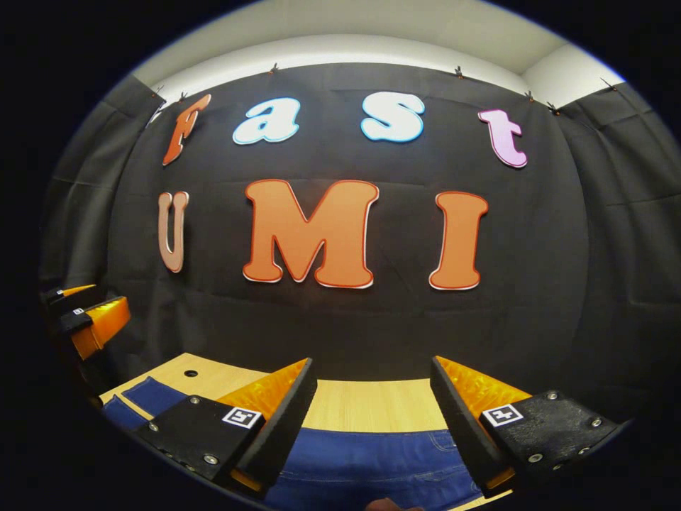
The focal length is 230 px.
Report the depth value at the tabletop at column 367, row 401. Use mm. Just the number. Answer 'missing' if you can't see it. 550
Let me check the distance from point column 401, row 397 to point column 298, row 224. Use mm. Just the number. 659
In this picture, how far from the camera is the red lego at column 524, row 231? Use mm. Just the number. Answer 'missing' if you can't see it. missing
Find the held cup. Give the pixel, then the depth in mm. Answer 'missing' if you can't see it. missing
